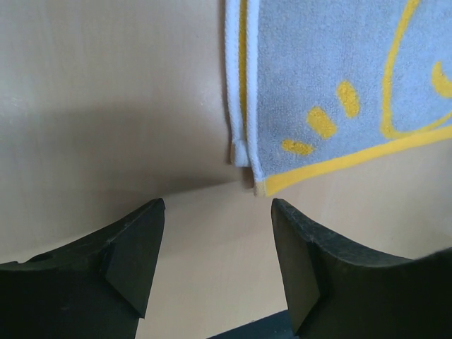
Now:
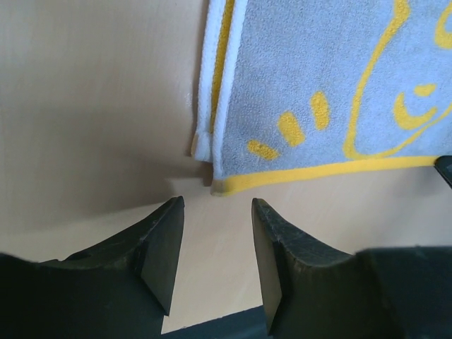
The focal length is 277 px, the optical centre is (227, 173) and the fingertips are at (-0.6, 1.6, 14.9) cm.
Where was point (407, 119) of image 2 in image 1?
[450, 87]
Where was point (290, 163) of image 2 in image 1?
[327, 154]
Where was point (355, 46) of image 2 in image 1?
[375, 28]
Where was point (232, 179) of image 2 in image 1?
[272, 179]
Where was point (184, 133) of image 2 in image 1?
[222, 144]
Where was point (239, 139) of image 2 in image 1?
[273, 141]
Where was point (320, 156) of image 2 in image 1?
[358, 142]
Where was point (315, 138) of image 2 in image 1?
[348, 127]
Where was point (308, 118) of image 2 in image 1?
[337, 108]
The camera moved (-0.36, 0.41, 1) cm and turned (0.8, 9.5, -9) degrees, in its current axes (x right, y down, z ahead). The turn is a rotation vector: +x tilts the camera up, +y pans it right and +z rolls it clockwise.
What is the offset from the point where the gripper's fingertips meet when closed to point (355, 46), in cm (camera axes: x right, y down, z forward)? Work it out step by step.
Match in image 1: (375, 28)
Lens distortion: small
With the camera's turn undone = (375, 28) rotated by (-0.8, -9.5, 9) degrees = (338, 63)
Parallax in x = 338 - 355 = -17 px
Pixels from centre = 338 - 227 = 111 px
Depth = (focal length * move right - pixels from centre * move ahead) / parallax = (277 * (-0.36) - 111 * 1) / (-17) = (-99.72 - 111) / (-17) = -210.72 / (-17) = 12.4 cm
Right of the camera = (x - centre x) * depth / focal length = (355 - 227) * 12.4 / 277 = 5.7 cm
Down from the camera = (y - centre y) * depth / focal length = (46 - 173) * 12.4 / 277 = -5.7 cm
From the fingertips = (right, down, depth) - fingertips = (5.7, -5.7, 12.4) - (-0.6, 1.6, 14.9) = (6.3, -7.3, -2.5) cm
Is that point where the fingertips would close? no
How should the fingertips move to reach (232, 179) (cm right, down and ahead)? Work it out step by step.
Match in image 1: (272, 179)
Lens distortion: small
With the camera's turn undone = (272, 179) rotated by (-0.8, -9.5, 9) degrees = (224, 186)
Parallax in x = 224 - 232 = -8 px, too small to triangulate
Estimated depth ~ 15.4 cm
Right of the camera = (x - centre x) * depth / focal length = (232 - 227) * 15.4 / 277 = 0.3 cm
Down from the camera = (y - centre y) * depth / focal length = (179 - 173) * 15.4 / 277 = 0.3 cm
From the fingertips = (right, down, depth) - fingertips = (0.3, 0.3, 15.4) - (-0.6, 1.6, 14.9) = (0.9, -1.3, 0.5) cm
Is that point where the fingertips would close? maybe
